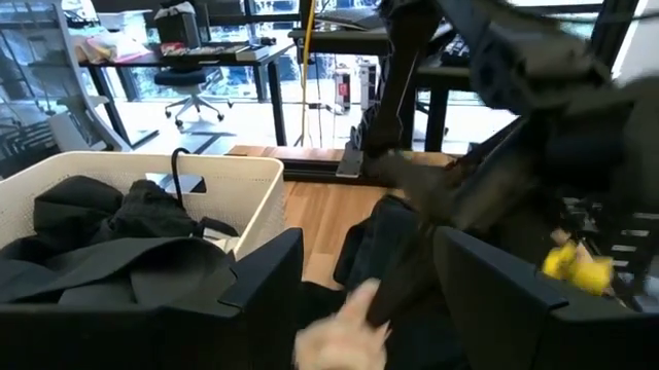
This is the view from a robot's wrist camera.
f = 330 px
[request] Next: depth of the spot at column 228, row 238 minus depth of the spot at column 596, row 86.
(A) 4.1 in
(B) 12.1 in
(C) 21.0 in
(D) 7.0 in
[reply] D
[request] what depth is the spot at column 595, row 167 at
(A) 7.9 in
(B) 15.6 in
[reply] A
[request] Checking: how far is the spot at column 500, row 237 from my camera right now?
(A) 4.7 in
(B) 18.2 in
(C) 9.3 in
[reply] C
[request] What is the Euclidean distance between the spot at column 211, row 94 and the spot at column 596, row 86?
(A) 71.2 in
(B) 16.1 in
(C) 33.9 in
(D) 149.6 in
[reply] D
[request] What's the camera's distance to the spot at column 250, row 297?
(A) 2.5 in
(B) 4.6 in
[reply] A
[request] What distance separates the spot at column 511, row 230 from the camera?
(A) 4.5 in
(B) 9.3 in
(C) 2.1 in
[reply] B
